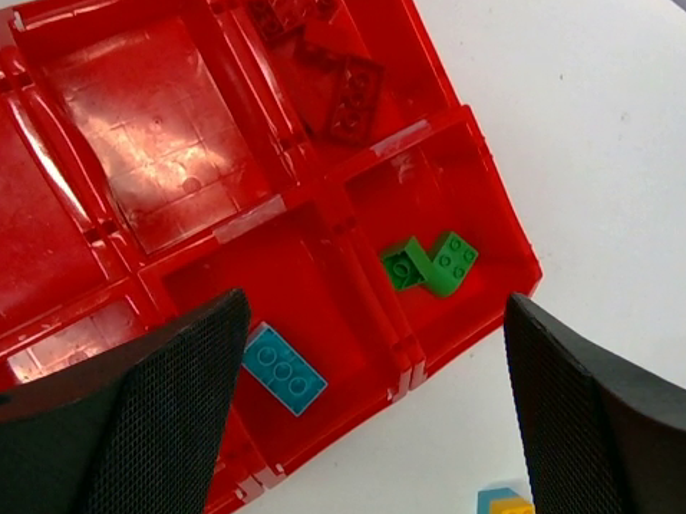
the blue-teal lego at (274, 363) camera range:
394mm
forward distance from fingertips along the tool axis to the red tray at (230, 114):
242mm
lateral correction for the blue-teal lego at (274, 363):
Left
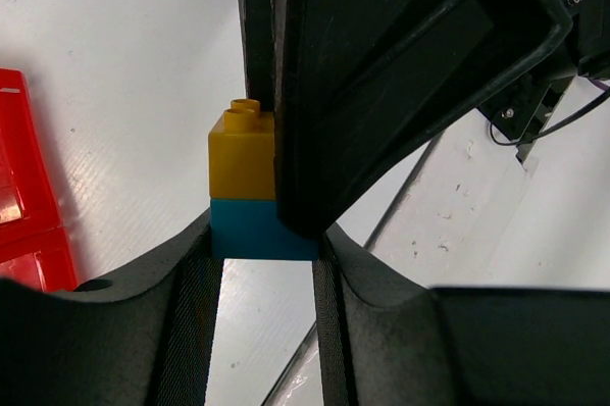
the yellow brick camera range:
107mm
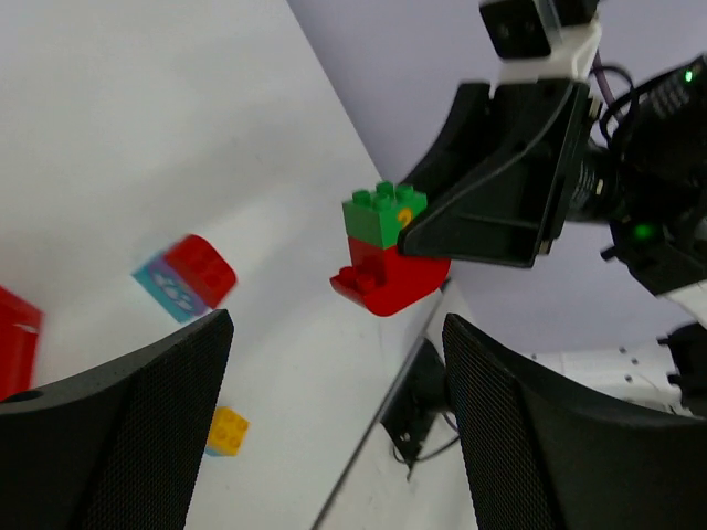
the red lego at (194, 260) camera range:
355mm
